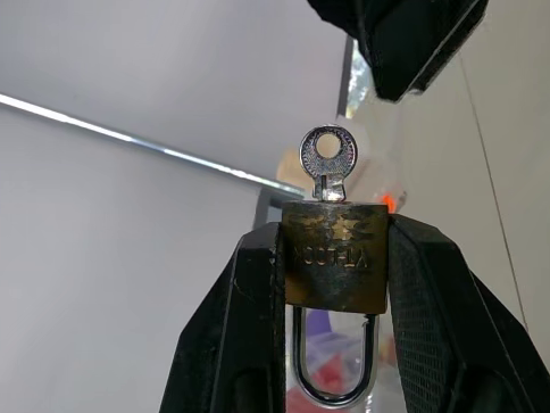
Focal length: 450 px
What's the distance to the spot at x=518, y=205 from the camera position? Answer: 308 mm
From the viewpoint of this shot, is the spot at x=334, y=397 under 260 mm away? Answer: yes
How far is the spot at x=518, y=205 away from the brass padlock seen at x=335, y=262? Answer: 264 mm
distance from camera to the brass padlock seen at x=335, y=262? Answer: 98 mm
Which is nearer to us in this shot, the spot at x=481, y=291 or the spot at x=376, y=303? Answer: the spot at x=481, y=291
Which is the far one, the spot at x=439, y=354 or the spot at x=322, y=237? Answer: the spot at x=322, y=237
